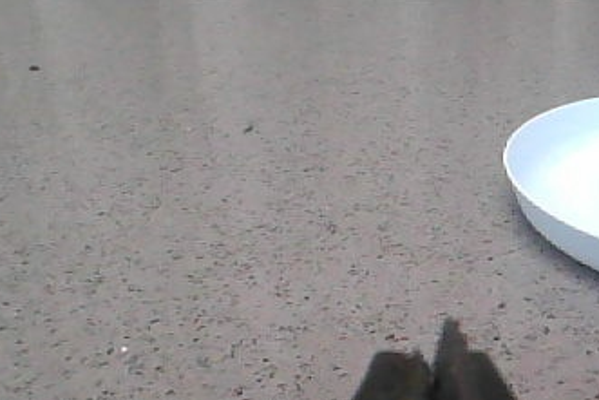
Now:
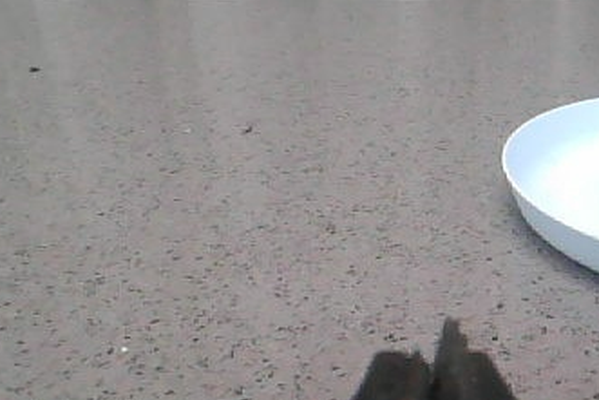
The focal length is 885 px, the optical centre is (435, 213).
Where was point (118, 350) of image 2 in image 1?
[118, 350]
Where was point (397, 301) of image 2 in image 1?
[398, 300]
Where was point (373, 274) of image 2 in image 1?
[374, 273]
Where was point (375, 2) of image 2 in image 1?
[376, 1]
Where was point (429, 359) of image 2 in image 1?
[430, 359]
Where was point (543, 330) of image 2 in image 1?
[545, 330]
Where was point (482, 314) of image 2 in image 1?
[483, 313]
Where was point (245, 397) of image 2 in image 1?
[245, 397]
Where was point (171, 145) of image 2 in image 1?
[171, 144]
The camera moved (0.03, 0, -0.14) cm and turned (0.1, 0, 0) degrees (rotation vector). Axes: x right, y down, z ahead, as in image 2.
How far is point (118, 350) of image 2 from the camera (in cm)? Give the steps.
Same point in image 1: (118, 350)
Lens distortion: small
Corrected for the turn = (118, 350) rotated by (-0.1, 0, 0) degrees = (118, 352)
Parallax in y = 352 − 350 = 2 px, too small to triangulate
Estimated depth ≈ 27.3 cm
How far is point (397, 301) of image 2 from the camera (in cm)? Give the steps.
Same point in image 1: (398, 300)
Lens distortion: small
Corrected for the turn = (398, 300) rotated by (-0.1, 0, 0) degrees = (398, 302)
Parallax in x = 398 − 397 = 1 px, too small to triangulate
Estimated depth ≈ 29.9 cm
